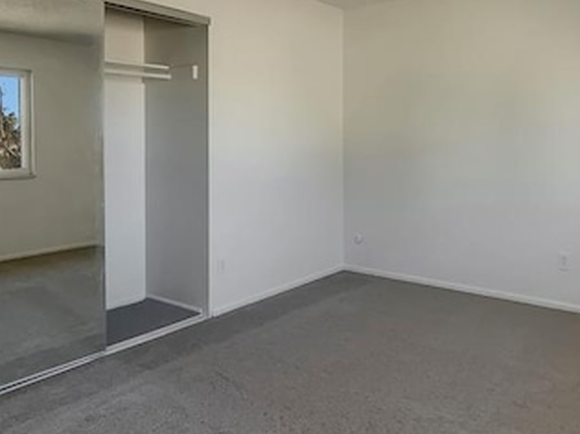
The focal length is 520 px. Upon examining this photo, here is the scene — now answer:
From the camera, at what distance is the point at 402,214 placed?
490 cm

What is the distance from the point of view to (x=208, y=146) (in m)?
4.01

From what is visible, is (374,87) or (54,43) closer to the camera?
(54,43)

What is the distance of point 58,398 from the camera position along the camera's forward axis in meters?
2.95

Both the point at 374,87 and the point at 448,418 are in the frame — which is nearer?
the point at 448,418

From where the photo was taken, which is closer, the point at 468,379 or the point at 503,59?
the point at 468,379

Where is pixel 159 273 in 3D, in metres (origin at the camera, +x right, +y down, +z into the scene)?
(-1.03, 0.45, 4.53)

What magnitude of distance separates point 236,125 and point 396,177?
1.65 m

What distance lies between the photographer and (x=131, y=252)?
178 inches

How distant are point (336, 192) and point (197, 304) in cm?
185

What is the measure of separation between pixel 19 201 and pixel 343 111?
3.09 metres

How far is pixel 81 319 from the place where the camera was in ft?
11.4

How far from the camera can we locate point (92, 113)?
135 inches

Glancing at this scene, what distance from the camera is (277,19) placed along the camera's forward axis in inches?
175

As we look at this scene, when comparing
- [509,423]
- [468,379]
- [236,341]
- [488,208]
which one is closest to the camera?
[509,423]

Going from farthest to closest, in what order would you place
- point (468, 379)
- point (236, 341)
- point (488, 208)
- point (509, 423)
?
point (488, 208) → point (236, 341) → point (468, 379) → point (509, 423)

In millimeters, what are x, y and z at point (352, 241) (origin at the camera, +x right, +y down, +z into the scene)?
(681, 247, 5350)

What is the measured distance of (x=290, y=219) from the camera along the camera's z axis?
15.7 ft

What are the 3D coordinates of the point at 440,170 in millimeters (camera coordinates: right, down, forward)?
(1397, -435, 4582)

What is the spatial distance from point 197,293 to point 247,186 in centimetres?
93

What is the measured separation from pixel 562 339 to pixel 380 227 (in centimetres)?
213

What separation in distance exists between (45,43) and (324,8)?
268 cm

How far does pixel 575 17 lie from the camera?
3.65 metres
